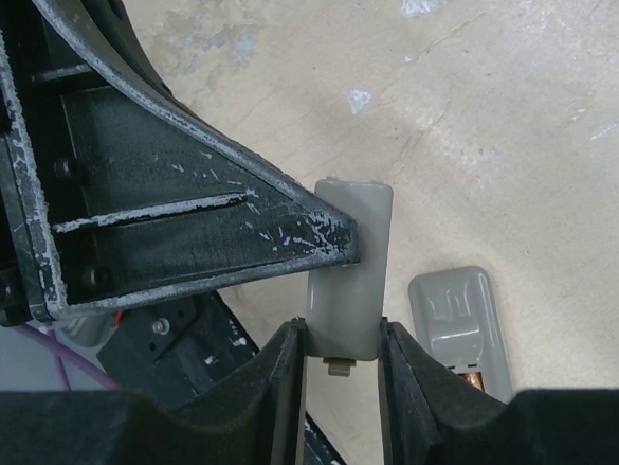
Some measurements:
Determine whether the spot at x=483, y=385 is located at a distance greater than 23 inches from the camera. Format: JSON
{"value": false}
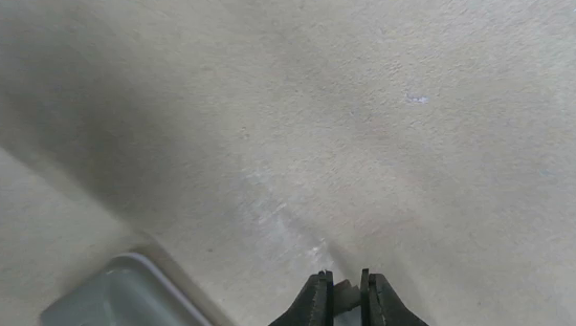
Determine whether the spot at x=236, y=146 is located at a distance greater than 4 inches from the camera. Format: JSON
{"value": true}
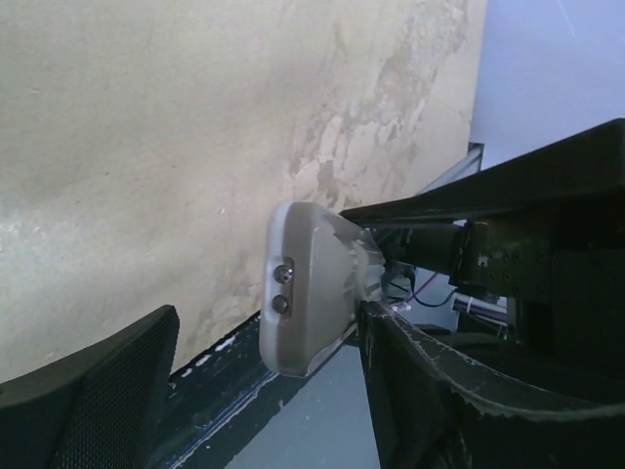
Determine whether the spot at x=94, y=218 is located at a distance greater than 5 inches from the camera. Format: JSON
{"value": true}
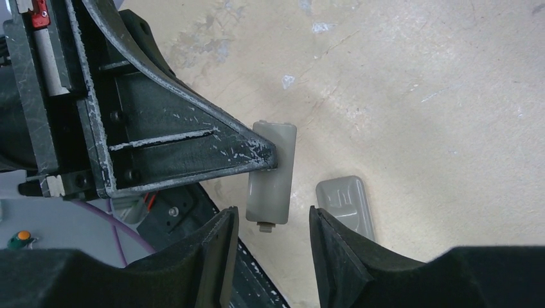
Determine whether the spot at x=364, y=264 is located at a distance greater than 2 inches from the camera. Format: JSON
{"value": true}
